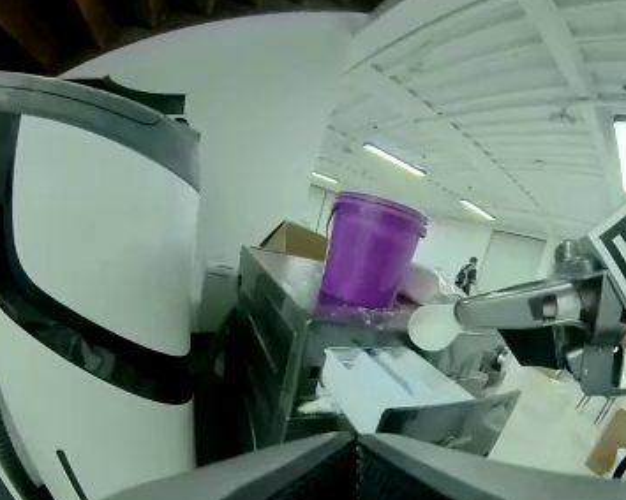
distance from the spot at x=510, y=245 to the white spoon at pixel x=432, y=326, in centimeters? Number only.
608
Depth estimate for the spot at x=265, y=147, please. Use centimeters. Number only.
159
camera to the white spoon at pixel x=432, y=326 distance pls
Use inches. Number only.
9
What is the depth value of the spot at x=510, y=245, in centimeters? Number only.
478
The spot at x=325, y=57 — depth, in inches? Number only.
64
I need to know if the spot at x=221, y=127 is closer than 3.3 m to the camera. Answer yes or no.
Yes.
